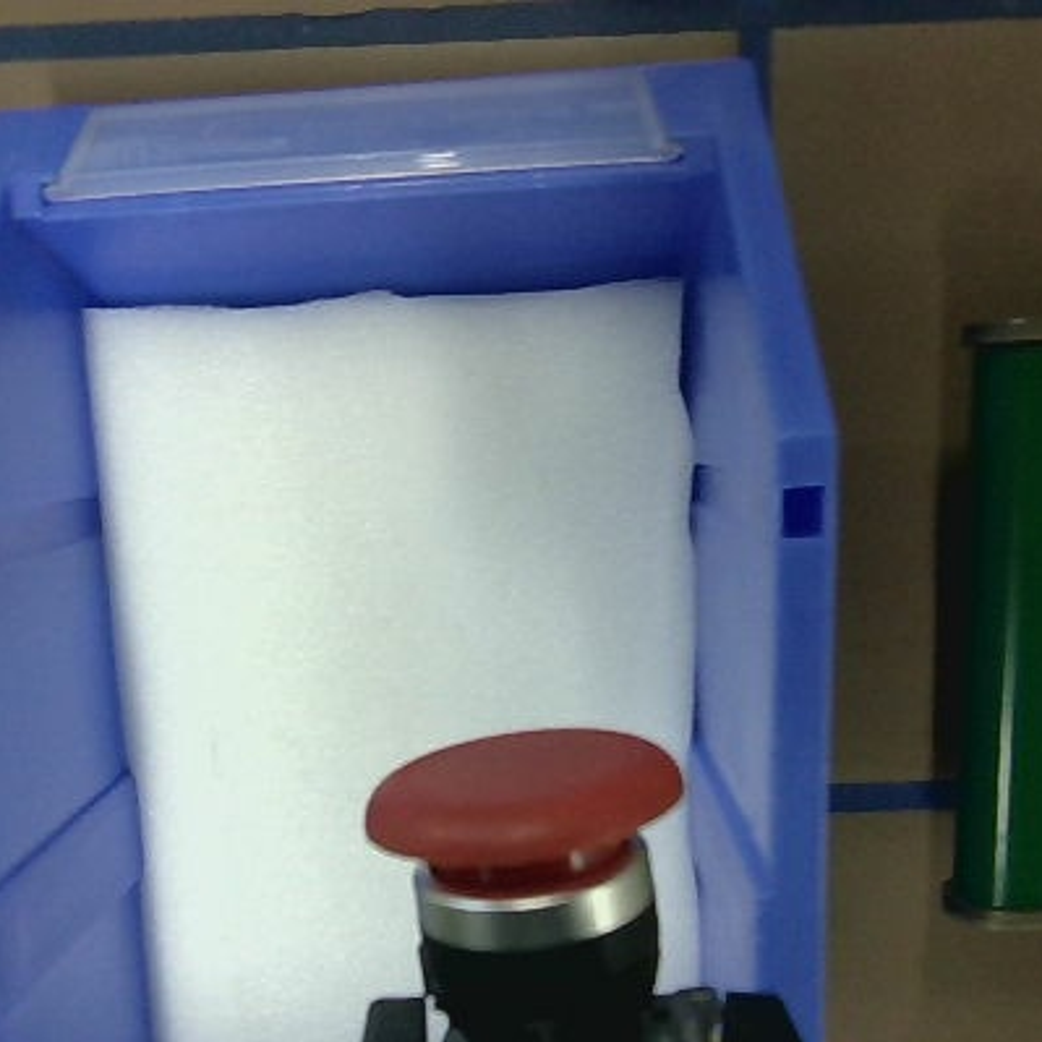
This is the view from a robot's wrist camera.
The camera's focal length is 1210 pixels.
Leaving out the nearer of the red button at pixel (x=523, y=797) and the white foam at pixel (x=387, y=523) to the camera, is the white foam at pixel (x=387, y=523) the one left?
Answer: Yes.
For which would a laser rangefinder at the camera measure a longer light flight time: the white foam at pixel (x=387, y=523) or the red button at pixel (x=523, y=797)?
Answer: The white foam.
